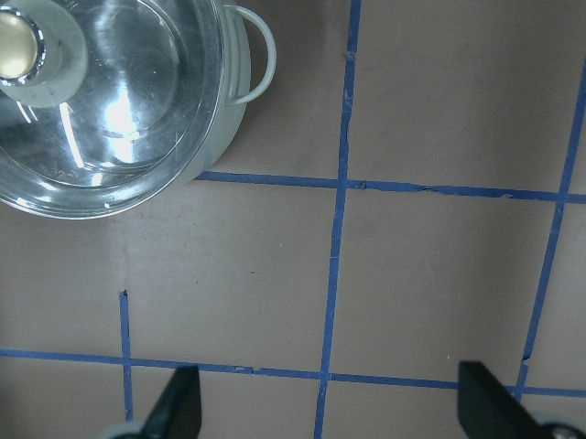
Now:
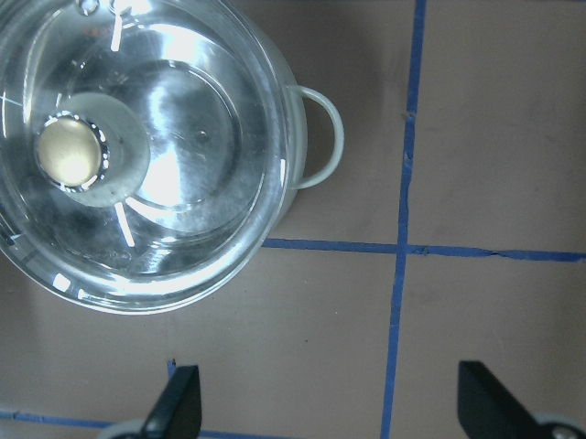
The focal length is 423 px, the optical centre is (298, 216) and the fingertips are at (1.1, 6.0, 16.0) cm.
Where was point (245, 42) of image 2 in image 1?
out of view
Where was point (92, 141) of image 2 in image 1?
[29, 37]
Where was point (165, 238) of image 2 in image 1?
[114, 164]
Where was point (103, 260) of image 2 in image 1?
[48, 175]
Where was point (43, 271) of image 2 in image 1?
out of view
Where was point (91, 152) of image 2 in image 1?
[29, 47]
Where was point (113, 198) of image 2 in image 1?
[53, 99]
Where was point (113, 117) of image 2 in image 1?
[53, 19]
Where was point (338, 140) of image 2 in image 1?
[270, 58]
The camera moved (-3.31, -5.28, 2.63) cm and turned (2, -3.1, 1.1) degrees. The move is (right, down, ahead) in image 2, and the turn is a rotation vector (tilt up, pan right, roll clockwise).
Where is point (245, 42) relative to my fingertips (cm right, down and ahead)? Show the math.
Match in image 1: out of view, so can't triangulate
Depth ~ 27.0 cm
Right of the camera = (x - centre x) * depth / focal length = (245 - 298) * 27.0 / 423 = -3.4 cm
Down from the camera = (y - centre y) * depth / focal length = (42 - 216) * 27.0 / 423 = -11.1 cm
Offset = (right, down, depth) - fingertips = (-3.4, -11.1, 27.0) - (1.1, 6.0, 16.0) = (-4.5, -17.1, 11.0) cm
Between the fingers? no
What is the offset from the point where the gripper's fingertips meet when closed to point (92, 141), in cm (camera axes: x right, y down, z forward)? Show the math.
Match in image 1: (29, 37)
Lens distortion: small
Without the rotation = (29, 37) rotated by (-2, 3.1, -1.1) degrees = (60, 64)
Parallax in y = 64 - 141 = -77 px
Pixels from centre = 64 - 216 = -152 px
Depth = (focal length * move down - pixels from centre * move ahead) / parallax = (423 * (-5.28) - (-152) * 2.63) / (-77) = (-2233.44 - (-399.76)) / (-77) = -1833.68 / (-77) = 23.8 cm
Right of the camera = (x - centre x) * depth / focal length = (92 - 298) * 23.8 / 423 = -11.6 cm
Down from the camera = (y - centre y) * depth / focal length = (141 - 216) * 23.8 / 423 = -4.2 cm
Offset = (right, down, depth) - fingertips = (-11.6, -4.2, 23.8) - (1.1, 6.0, 16.0) = (-12.7, -10.2, 7.8) cm
Between the fingers? no
